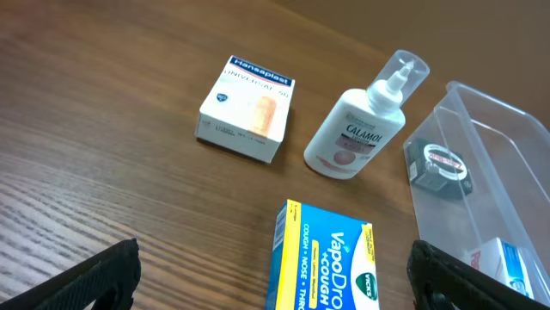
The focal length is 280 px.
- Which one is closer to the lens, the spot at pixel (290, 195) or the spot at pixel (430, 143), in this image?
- the spot at pixel (290, 195)
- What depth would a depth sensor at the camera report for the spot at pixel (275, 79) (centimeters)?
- It's roughly 31.3 cm from the lens.
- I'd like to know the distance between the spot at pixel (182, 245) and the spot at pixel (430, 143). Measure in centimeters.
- Roughly 28.5 cm in a straight line.
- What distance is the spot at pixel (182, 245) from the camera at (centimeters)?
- 20.9 cm or so.
